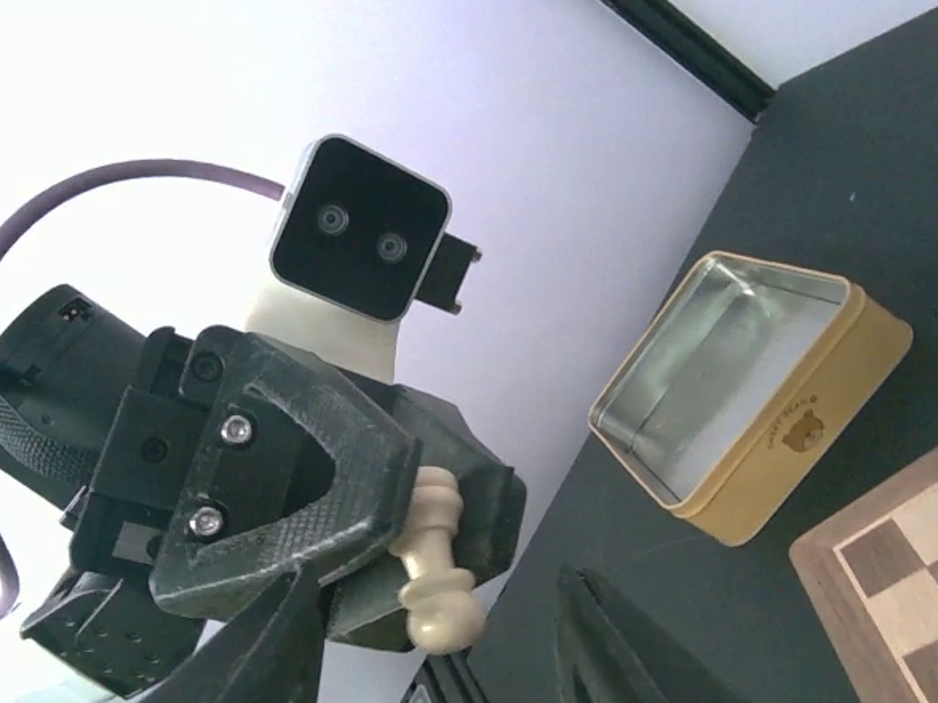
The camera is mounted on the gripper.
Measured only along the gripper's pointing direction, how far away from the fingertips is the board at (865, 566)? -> Roughly 6.7 inches
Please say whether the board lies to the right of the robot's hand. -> Yep
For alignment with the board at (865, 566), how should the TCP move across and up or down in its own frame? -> Right: 8.5 inches; down: 5.7 inches
